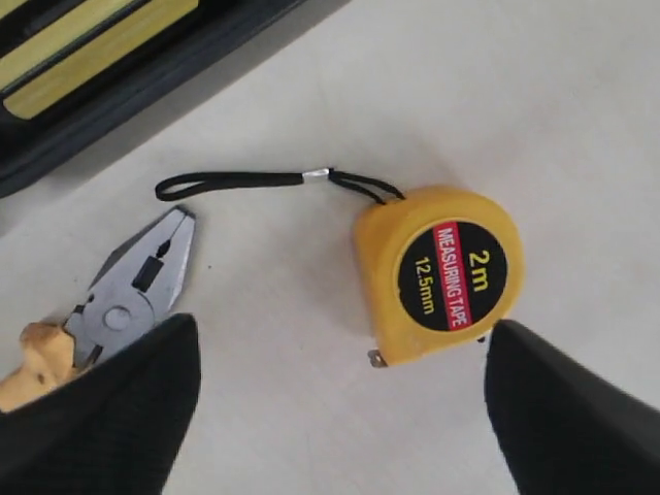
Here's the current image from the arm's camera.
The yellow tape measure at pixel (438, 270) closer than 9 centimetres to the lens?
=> no
